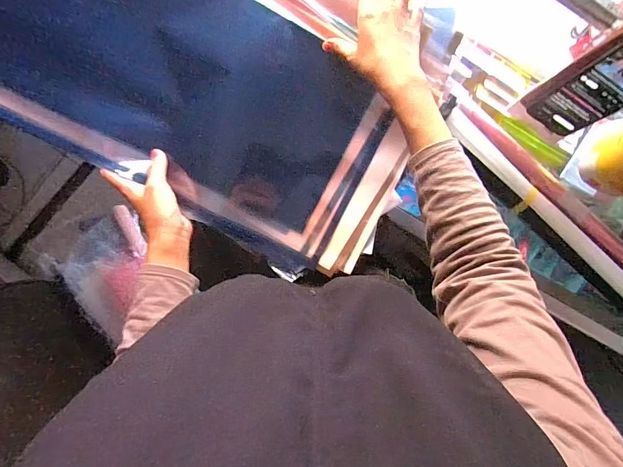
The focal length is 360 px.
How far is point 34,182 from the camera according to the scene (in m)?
1.542

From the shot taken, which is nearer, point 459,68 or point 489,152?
point 489,152

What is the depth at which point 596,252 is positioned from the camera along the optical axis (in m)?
0.506

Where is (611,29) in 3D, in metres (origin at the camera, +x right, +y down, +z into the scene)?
(0.332, -0.226, 0.362)

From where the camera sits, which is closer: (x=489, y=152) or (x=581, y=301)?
(x=489, y=152)

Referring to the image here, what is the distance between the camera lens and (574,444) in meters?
0.191

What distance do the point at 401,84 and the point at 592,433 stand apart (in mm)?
336

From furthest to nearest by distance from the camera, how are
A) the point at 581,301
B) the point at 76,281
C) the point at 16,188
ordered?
the point at 16,188, the point at 76,281, the point at 581,301

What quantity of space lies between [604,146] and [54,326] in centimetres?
116.3

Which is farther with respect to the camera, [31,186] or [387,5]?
[31,186]

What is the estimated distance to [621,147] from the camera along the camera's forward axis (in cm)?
45.2

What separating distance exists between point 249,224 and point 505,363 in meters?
0.362

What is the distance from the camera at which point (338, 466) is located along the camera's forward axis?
0.174 metres

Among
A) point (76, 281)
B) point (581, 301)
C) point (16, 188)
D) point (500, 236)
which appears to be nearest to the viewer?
point (500, 236)

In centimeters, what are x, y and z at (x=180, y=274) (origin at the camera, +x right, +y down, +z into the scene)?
(-16.0, 5.1, 46.9)

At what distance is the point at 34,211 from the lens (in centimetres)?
152.8

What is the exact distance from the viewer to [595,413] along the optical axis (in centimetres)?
20.9

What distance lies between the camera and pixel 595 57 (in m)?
0.374

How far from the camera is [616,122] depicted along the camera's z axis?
1.665 ft

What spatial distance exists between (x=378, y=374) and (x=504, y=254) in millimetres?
191

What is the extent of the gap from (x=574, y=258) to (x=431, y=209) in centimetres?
31.4

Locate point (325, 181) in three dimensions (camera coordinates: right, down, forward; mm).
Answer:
(22, -72, 500)

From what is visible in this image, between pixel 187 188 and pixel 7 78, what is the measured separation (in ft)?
0.843
